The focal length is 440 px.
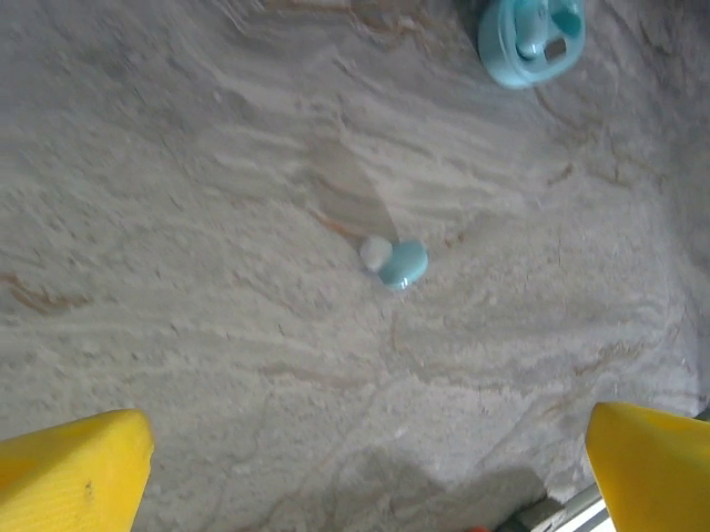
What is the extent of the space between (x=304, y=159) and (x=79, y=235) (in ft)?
0.244

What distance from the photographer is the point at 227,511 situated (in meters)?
0.154

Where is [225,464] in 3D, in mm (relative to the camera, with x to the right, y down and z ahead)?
(-47, 70, 152)

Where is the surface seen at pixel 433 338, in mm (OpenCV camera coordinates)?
(33, 32, 195)

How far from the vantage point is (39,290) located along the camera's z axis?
11.9cm

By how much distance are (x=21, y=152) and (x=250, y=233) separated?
65 mm

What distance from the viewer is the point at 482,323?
8.28 inches

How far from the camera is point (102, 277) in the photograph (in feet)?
0.416

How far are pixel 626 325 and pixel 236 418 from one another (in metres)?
0.251

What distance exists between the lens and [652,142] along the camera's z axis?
0.274 metres

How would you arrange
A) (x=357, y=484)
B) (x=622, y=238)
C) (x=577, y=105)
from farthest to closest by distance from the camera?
(x=622, y=238) → (x=577, y=105) → (x=357, y=484)

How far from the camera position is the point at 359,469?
18.2cm

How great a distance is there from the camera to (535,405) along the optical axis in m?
0.239

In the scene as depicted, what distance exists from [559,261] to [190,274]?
0.623 ft

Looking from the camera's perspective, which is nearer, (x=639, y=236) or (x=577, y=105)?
(x=577, y=105)

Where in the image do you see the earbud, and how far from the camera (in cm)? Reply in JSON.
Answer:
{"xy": [402, 264], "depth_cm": 16.6}

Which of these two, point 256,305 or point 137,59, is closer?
point 137,59

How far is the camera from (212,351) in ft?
0.477
